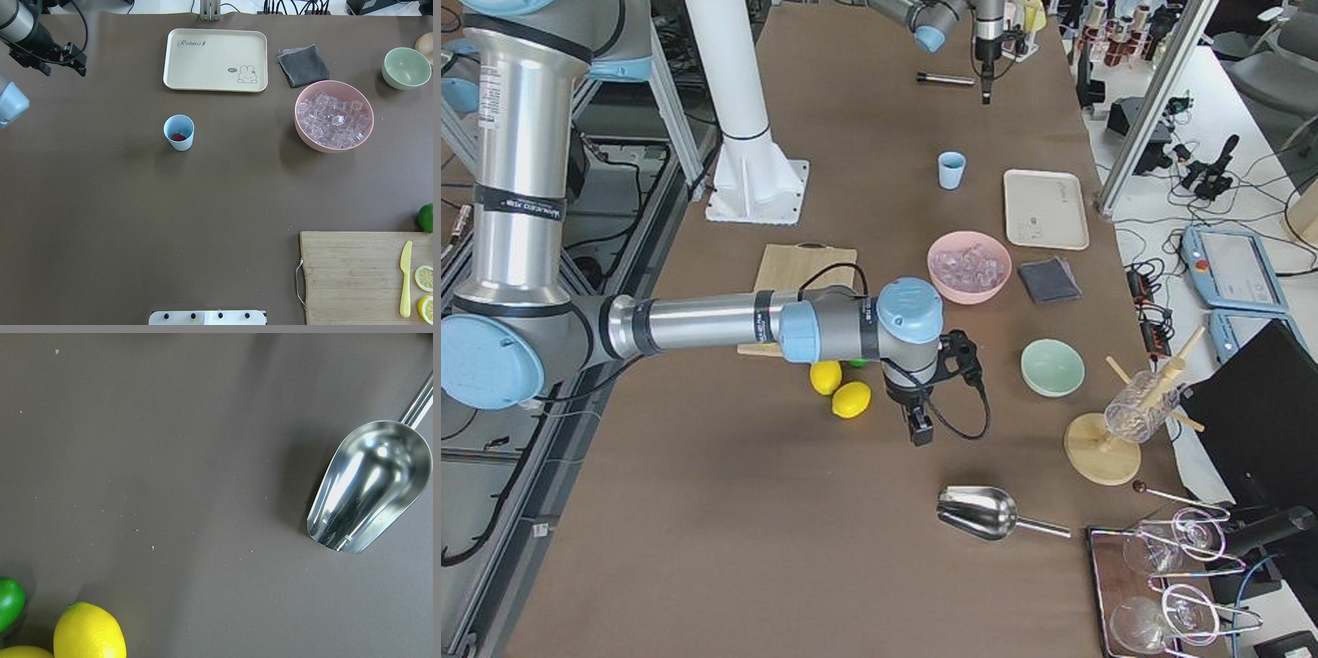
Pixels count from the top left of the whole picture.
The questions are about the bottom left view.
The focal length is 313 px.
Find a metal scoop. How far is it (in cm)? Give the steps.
Position in the image: (369, 489)
Edge pixels: (351, 433), (417, 499)
Size in the image = sqrt((417 - 351)^2 + (499 - 433)^2) = 93 px
Physical size: about 9.8 cm
Distance from the camera = focal length * physical size / size in the image = 313 * 9.8 / 93 = 33.0 cm
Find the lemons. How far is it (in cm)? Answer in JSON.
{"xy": [90, 631], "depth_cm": 31.0}
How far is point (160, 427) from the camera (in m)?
0.366
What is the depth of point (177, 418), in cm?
36.6
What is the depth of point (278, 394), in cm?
36.6
